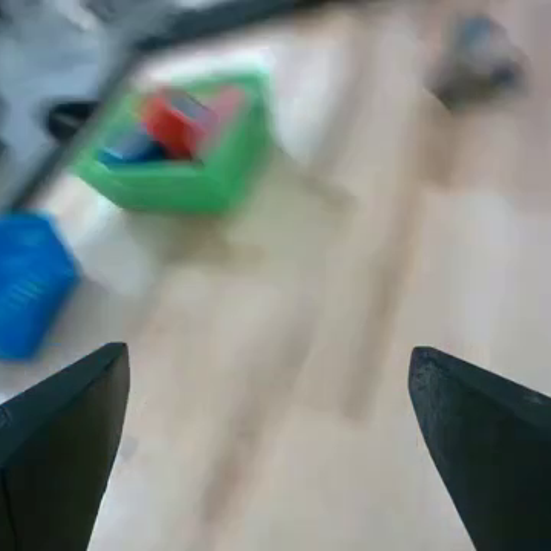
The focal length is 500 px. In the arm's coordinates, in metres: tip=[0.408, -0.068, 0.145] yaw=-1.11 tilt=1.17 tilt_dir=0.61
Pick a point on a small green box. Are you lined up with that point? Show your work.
Small green box: pixel (198, 185)
Spot straight below the gripper: below the picture
Offset right in the picture ~ -0.063 m
Offset up in the picture ~ 0.228 m
Picture right, in the arm's axes = (cos(yaw), sin(yaw)) = (cos(-1.11), sin(-1.11)) = (0.445, -0.896)
Picture up, in the arm's axes = (-sin(yaw), cos(yaw)) = (0.896, 0.445)
Move = offset right * picture right + offset up * picture up = -0.063 * (0.445, -0.896) + 0.228 * (0.896, 0.445) = (0.176, 0.158) m
Goal = tip + move = (0.408, -0.068) + (0.176, 0.158) = (0.584, 0.090) m
Distance to move = sqrt(0.176**2 + 0.158**2) = 0.237 m
Lined up (within 0.02 m)? 0.237 >= 0.02, so no
